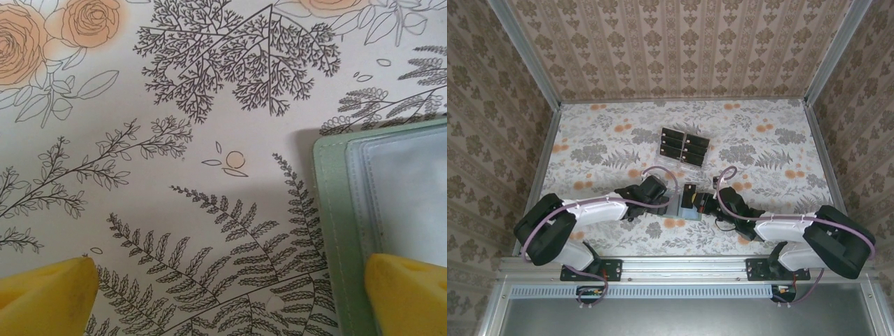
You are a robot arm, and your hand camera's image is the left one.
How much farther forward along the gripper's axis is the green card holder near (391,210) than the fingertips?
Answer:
1.0 cm
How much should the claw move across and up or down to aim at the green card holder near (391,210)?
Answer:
right 5.6 cm, up 1.7 cm
